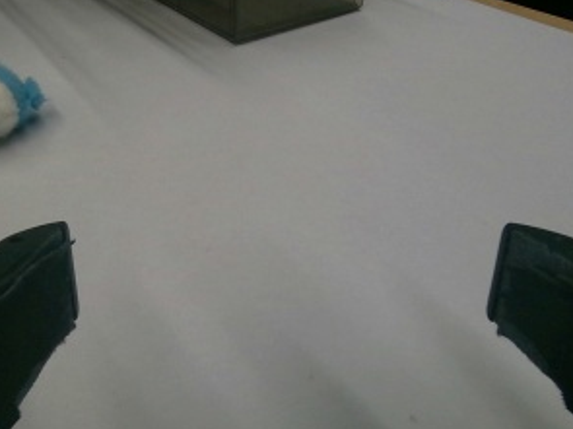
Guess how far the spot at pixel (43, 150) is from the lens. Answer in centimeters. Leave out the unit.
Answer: 19.4
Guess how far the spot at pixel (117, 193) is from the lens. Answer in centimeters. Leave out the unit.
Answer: 17.7
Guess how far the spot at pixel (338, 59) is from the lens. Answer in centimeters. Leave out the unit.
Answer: 29.1
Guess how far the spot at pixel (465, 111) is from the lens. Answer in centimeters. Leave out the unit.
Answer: 25.1
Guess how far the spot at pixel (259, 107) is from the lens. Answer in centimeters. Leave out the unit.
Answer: 23.7
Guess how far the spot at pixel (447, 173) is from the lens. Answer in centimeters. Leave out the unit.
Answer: 20.6
